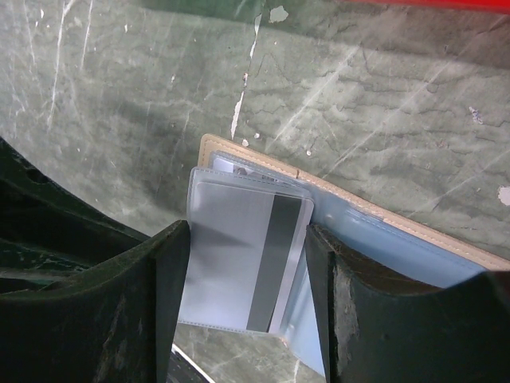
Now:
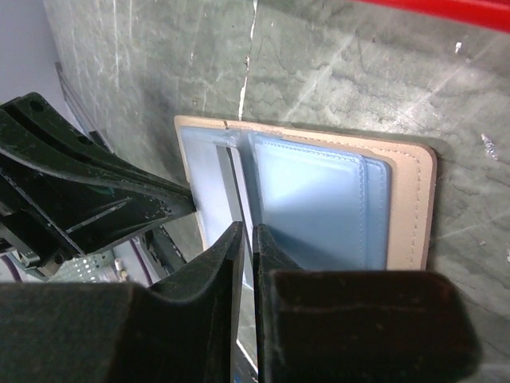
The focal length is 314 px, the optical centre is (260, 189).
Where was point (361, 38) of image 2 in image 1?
[365, 48]
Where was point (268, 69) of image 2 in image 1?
[269, 81]
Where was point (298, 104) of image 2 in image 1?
[303, 108]
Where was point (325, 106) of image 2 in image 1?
[332, 106]
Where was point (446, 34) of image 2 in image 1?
[436, 40]
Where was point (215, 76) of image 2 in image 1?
[203, 95]
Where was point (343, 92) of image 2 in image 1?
[349, 92]
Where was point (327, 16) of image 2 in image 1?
[334, 33]
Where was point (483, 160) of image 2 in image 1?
[472, 126]
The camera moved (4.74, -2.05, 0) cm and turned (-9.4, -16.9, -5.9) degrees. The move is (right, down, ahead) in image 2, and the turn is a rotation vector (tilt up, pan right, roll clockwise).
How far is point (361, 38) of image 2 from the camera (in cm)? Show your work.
Match in image 1: (365, 48)
Lens distortion: small
Without the rotation = (365, 48) rotated by (9.4, 16.9, 5.9) degrees = (525, -33)
Parallax in x = 525 - 361 = 164 px
Pixels from centre = 525 - 260 = 265 px
Depth = (focal length * move right - pixels from centre * move ahead) / parallax = (314 * 4.74 - 265 * 0) / 164 = (1488.36 - 0) / 164 = 1488.36 / 164 = 9.1 cm
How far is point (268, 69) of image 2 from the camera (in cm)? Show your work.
Match in image 1: (269, 81)
Lens distortion: small
Without the rotation = (269, 81) rotated by (9.4, 16.9, 5.9) degrees = (386, 17)
Parallax in x = 386 - 268 = 118 px
Pixels from centre = 386 - 260 = 126 px
Depth = (focal length * move right - pixels from centre * move ahead) / parallax = (314 * 4.74 - 126 * 0) / 118 = (1488.36 - 0) / 118 = 1488.36 / 118 = 12.6 cm
